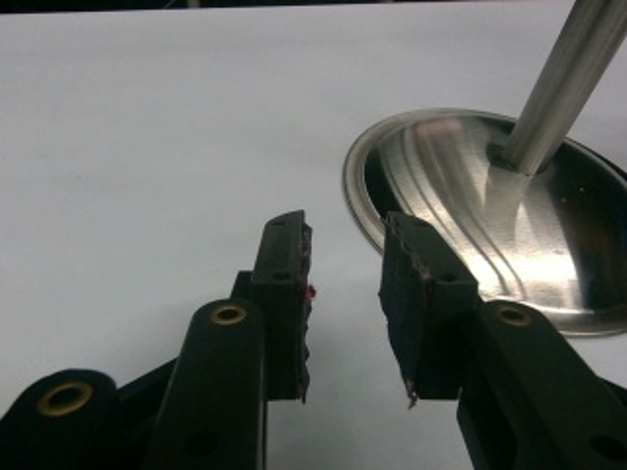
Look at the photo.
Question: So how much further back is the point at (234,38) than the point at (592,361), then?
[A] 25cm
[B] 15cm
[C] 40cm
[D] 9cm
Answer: B

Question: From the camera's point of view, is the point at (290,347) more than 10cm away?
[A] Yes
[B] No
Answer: B

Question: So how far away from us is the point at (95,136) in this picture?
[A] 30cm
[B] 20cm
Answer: B

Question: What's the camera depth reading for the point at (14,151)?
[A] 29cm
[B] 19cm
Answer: B

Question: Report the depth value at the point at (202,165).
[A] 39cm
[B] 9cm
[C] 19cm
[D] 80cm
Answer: C

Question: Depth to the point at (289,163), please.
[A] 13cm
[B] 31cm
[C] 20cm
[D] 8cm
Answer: C

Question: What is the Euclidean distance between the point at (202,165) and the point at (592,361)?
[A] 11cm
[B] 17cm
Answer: B

